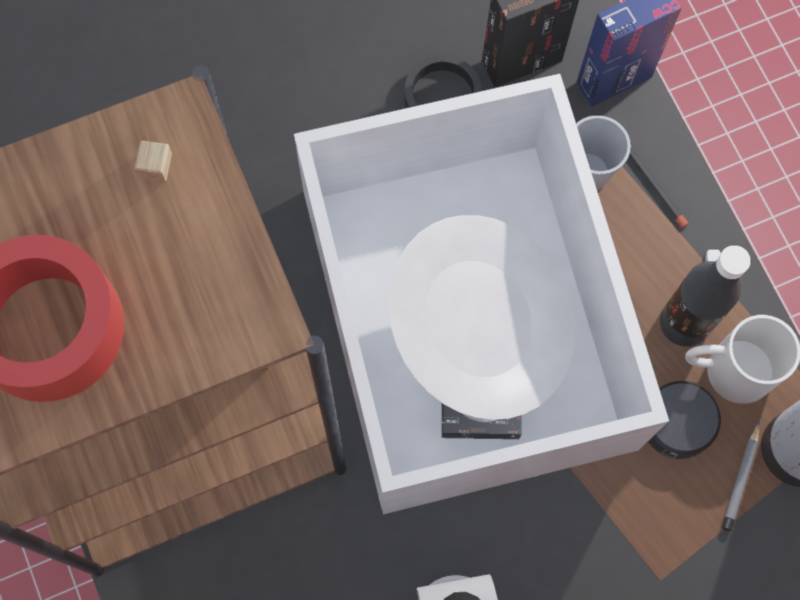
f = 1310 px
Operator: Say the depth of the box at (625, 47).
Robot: 4.9 ft.
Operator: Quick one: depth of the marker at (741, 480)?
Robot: Close to 4.8 ft.
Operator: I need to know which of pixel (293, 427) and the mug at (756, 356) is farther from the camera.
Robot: Probably the mug at (756, 356).
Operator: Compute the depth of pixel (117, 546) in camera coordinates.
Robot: That's 4.8 ft.
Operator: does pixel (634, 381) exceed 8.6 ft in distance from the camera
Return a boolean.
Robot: false
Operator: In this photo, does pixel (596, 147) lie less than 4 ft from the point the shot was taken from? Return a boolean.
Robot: false
